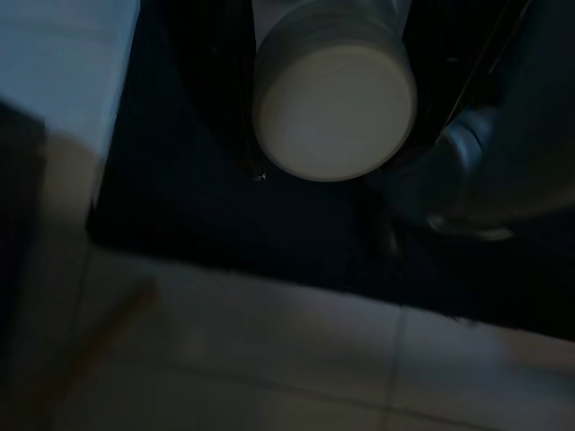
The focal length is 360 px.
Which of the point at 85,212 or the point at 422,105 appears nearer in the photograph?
the point at 422,105

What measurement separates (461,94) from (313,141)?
32mm

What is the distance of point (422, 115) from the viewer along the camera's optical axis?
7.9 cm

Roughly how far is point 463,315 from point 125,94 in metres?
0.725

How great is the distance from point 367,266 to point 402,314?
10.0cm

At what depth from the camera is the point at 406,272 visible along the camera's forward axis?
0.613 metres

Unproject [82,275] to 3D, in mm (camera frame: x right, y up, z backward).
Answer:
(-380, -107, -662)

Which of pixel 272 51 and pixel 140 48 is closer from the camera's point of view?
pixel 272 51

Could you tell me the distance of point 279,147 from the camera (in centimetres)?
8.1

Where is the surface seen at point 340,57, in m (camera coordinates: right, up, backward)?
(0.010, 0.030, -0.067)

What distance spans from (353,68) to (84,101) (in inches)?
29.82

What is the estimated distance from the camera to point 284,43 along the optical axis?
7.0 cm

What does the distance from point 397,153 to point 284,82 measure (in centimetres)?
3.6

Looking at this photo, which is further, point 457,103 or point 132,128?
point 132,128

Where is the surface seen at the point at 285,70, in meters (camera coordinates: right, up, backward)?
(0.000, 0.028, -0.069)

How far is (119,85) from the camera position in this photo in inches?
26.78

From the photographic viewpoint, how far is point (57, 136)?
68.0 centimetres

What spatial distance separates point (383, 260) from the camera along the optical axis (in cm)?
61.8

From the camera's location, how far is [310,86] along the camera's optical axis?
0.230 feet

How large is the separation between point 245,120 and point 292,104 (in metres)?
0.012

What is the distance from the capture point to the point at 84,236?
663 mm
